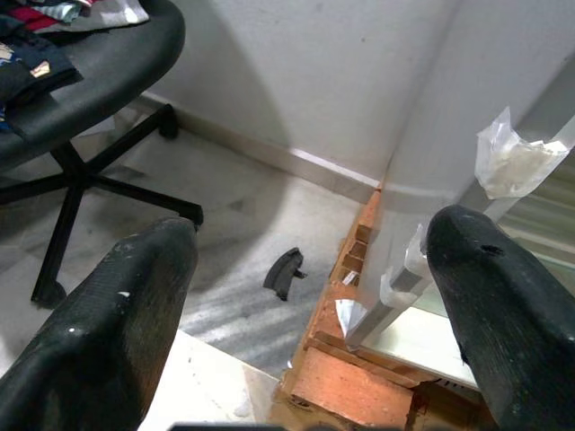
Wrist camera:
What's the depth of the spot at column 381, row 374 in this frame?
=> around 63.9 centimetres
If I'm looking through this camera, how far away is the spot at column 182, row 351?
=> around 73.3 centimetres
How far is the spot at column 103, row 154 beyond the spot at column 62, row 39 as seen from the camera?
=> around 37.9 centimetres
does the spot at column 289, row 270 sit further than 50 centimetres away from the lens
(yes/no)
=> yes
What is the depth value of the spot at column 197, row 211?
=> around 83.3 centimetres
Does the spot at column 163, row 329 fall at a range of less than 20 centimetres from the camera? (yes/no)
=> yes
